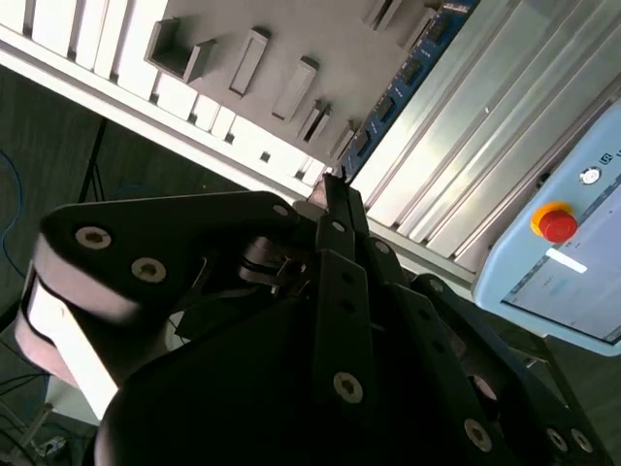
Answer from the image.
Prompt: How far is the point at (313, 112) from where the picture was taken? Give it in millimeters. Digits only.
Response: 332

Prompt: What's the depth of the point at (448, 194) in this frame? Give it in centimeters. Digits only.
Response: 39.5

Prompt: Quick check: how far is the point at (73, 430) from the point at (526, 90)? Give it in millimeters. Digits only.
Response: 2596

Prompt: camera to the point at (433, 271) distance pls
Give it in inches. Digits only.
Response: 17.6

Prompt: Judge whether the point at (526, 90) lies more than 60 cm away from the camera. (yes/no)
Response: No

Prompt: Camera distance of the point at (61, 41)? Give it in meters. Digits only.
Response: 0.345

